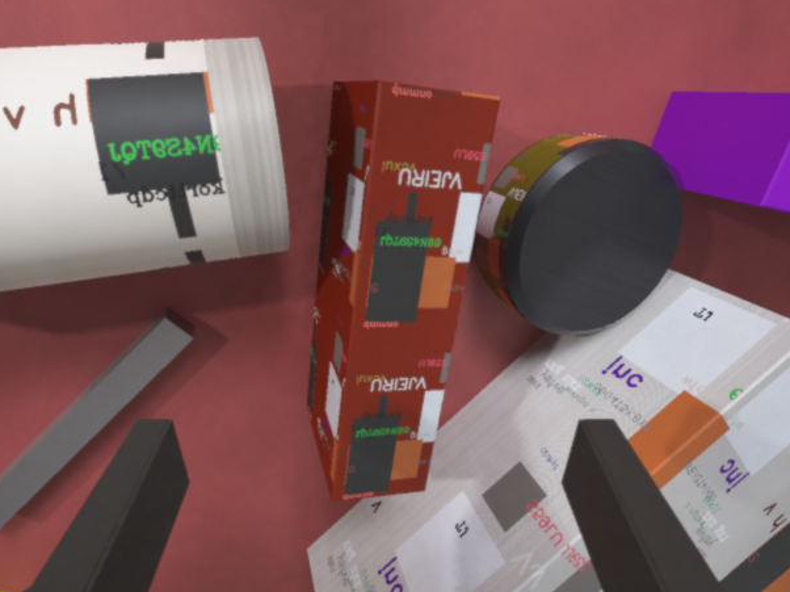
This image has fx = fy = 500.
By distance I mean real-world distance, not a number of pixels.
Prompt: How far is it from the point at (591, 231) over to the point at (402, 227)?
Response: 9.5 cm

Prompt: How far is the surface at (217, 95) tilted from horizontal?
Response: 32 degrees

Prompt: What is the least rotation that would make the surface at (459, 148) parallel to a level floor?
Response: 0 degrees

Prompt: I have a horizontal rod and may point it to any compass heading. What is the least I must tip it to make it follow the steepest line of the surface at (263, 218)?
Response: 27 degrees

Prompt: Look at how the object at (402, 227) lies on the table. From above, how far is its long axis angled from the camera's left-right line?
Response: 82 degrees

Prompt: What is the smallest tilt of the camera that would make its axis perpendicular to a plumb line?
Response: 61 degrees

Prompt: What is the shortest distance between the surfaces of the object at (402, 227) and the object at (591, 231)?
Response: 3.2 cm

